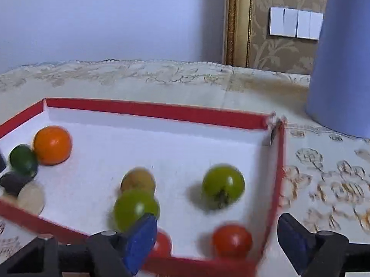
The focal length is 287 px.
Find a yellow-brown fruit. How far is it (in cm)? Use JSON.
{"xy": [138, 181], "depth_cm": 21.3}
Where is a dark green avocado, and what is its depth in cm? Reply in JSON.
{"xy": [23, 159], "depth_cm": 22.8}
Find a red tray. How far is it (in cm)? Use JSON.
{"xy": [160, 110], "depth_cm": 31.5}
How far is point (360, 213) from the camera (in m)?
0.222
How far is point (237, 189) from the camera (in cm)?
21.0
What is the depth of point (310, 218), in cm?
21.8
